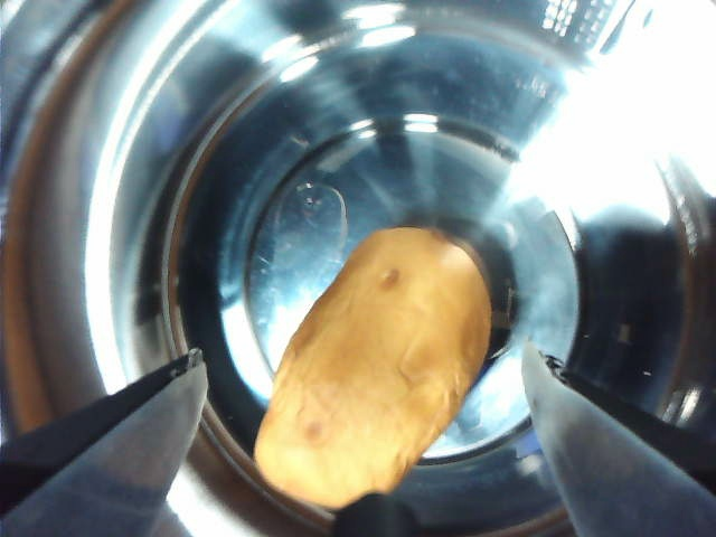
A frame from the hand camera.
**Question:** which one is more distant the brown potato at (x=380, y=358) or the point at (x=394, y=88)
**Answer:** point at (x=394, y=88)

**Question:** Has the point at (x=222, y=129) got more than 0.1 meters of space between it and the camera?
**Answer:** Yep

